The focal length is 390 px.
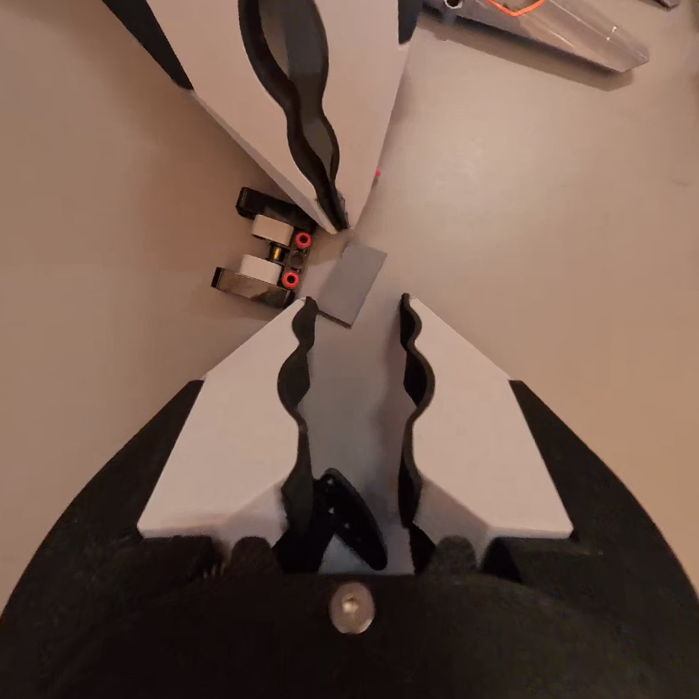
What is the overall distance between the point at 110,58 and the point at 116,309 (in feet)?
0.355

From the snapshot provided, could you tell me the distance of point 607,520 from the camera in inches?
2.52

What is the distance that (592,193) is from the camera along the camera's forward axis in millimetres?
148

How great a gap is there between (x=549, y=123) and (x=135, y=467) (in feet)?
0.588

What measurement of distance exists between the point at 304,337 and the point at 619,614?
3.68 inches

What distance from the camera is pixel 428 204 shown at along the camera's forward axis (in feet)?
0.504

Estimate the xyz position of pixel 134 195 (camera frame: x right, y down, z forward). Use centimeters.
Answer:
(-9.1, -6.5, 16.4)

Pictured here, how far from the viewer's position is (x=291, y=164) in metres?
0.121

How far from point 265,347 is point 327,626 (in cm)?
6.9

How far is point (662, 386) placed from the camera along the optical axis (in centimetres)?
14.6

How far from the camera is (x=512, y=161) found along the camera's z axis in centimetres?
15.1

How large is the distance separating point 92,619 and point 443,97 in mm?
185

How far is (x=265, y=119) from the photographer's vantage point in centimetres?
11.1

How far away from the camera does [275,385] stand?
92 mm

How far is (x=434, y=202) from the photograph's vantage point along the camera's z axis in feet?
0.504

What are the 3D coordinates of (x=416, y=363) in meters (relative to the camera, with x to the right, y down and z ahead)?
(0.017, 0.003, 0.101)

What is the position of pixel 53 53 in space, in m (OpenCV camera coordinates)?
(-0.128, -0.129, 0.168)
